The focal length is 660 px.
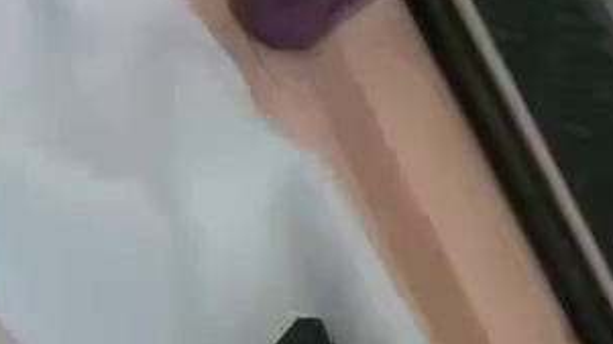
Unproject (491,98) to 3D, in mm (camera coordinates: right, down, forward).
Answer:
(105, -41, 385)

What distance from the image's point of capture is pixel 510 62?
0.698 m

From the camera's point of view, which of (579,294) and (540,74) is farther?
(540,74)

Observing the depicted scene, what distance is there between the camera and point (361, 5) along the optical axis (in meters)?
0.312

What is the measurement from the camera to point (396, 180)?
1.212 feet

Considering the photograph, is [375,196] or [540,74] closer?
[375,196]

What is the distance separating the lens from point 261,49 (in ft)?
1.174

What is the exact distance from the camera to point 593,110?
723mm

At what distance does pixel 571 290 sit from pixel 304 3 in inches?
8.84

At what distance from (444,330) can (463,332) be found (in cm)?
1.2

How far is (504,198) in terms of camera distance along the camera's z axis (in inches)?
15.44

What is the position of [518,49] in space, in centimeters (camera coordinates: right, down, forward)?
(21.7, -12.4, 70.4)

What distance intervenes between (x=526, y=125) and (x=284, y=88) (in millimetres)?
142

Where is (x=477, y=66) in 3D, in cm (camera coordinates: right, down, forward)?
(9.7, -6.0, 38.8)

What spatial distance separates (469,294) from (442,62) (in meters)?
0.134

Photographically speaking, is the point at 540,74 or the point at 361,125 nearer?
the point at 361,125

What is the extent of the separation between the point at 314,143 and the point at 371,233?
57 millimetres

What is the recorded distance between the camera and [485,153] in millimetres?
393

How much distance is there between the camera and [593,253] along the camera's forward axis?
0.383 meters

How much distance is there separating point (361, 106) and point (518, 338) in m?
0.159

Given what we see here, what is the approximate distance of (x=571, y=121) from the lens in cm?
70.9
